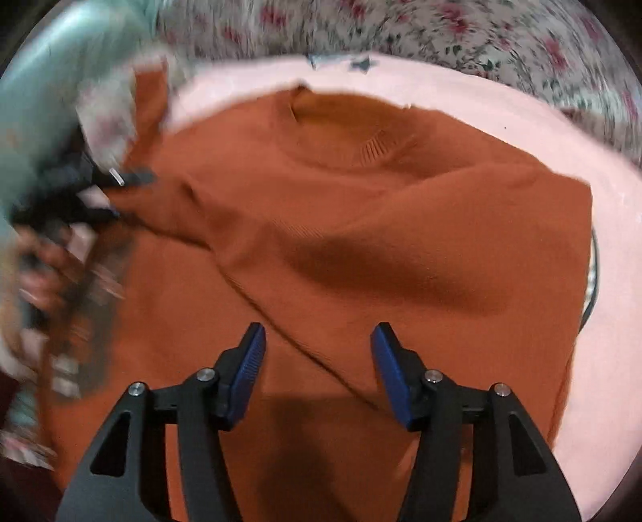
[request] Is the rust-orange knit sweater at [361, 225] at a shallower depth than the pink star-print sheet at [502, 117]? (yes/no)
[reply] yes
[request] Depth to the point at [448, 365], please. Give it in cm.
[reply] Depth: 9.9 centimeters.
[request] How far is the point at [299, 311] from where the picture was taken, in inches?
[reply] 5.2 inches from the camera.
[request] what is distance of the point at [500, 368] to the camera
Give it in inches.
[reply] I'd estimate 3.5 inches.
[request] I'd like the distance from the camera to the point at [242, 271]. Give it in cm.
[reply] Looks like 15.6 centimeters.
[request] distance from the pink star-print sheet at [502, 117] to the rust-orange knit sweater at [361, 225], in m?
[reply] My estimate is 0.225 meters.
